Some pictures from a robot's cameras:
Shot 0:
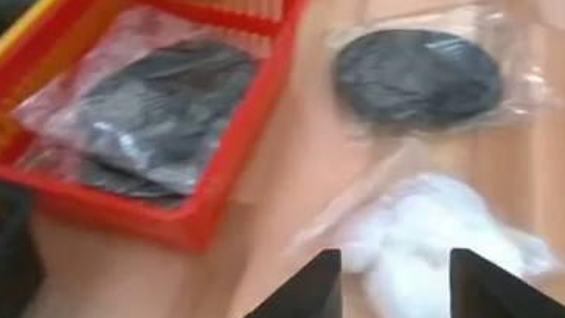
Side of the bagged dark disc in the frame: right.
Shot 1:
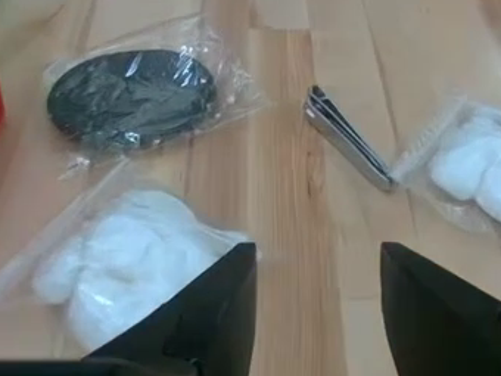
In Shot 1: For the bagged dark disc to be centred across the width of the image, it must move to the right.
